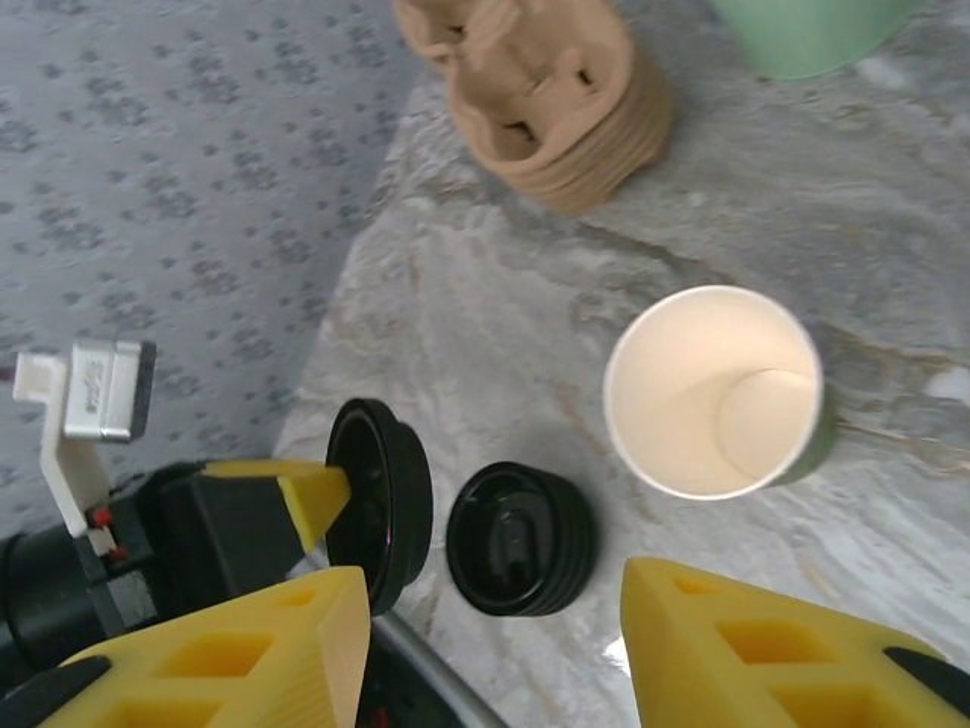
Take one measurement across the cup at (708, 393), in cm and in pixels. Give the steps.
Real span ≈ 8.8 cm
Endpoints: (607, 418), (822, 366)
Apparent span = √((822 - 607)² + (418 - 366)²) = 221 px
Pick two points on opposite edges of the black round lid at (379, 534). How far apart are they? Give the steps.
Real span ≈ 8.0 cm
Endpoints: (379, 402), (379, 613)
Apparent span = 613 - 402 = 211 px
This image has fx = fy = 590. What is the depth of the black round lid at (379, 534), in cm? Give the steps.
Depth = focal length × real span / apparent span = 590 × 8.0 / 211 = 22.4 cm
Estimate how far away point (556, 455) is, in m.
0.408
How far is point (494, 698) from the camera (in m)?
0.398
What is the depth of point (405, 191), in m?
0.586
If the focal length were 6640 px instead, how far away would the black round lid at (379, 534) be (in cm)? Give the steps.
Depth = focal length × real span / apparent span = 6640 × 8.0 / 211 = 251.8 cm
